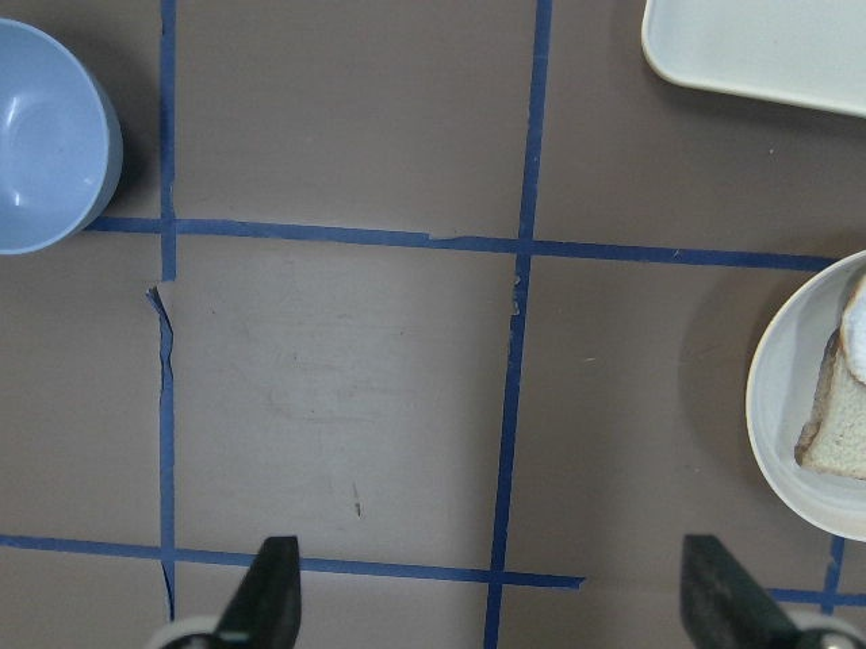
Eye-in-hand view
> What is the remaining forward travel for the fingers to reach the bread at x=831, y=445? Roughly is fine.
Only counting the approach direction, the bread at x=831, y=445 is forward of the fingertip plane by 25 cm.
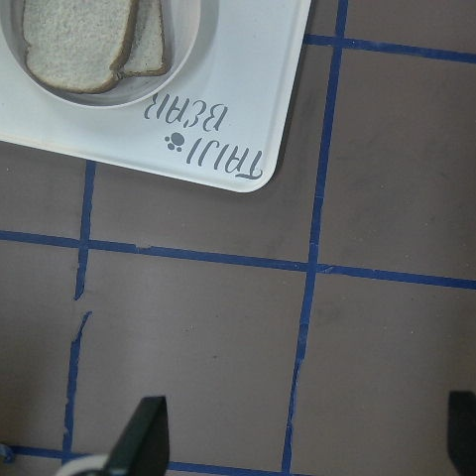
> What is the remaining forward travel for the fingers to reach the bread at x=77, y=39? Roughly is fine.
Only counting the approach direction, the bread at x=77, y=39 is forward of the fingertip plane by 31 cm.
